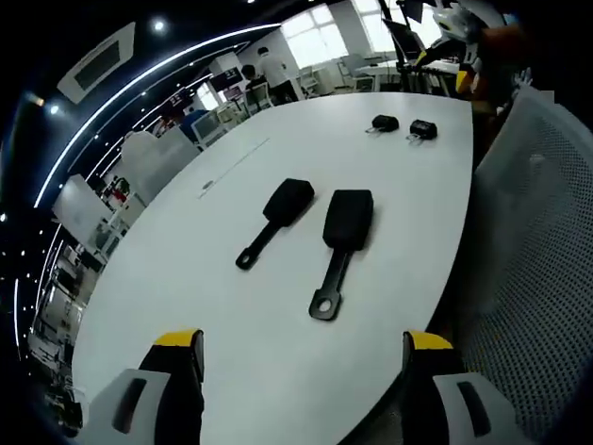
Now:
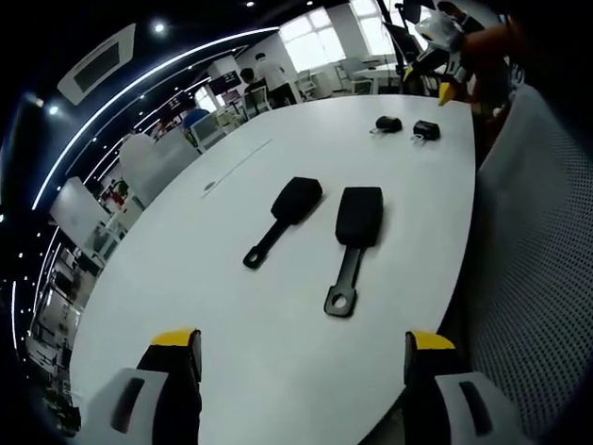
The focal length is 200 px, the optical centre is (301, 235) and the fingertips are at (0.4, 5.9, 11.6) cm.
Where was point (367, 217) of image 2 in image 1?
[355, 221]
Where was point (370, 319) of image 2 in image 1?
[354, 323]
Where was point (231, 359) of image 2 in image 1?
[223, 357]
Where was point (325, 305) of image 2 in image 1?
[310, 309]
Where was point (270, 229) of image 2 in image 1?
[262, 231]
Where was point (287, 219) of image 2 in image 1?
[278, 220]
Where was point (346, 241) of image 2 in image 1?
[334, 245]
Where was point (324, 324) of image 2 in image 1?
[309, 328]
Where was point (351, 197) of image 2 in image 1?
[340, 200]
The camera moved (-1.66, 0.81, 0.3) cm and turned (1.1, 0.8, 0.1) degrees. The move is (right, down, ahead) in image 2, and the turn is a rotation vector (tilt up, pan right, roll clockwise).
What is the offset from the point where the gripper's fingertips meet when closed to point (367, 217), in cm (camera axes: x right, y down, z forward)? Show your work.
In image 1: (355, 221)
Lens distortion: too large to triangulate
Estimated depth ≈ 20.7 cm
Right of the camera ≈ 7.1 cm
Down from the camera ≈ -2.0 cm
From the fingertips = (right, down, depth) - fingertips = (7.1, -2.0, 20.7) - (0.4, 5.9, 11.6) = (6.7, -7.9, 9.1) cm
Between the fingers? no
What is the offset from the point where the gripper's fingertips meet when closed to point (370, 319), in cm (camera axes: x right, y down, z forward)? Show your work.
In image 1: (354, 323)
Lens distortion: too large to triangulate
Estimated depth ≈ 16.5 cm
Right of the camera ≈ 6.2 cm
Down from the camera ≈ 7.6 cm
From the fingertips = (right, down, depth) - fingertips = (6.2, 7.6, 16.5) - (0.4, 5.9, 11.6) = (5.8, 1.7, 4.9) cm
Between the fingers? no
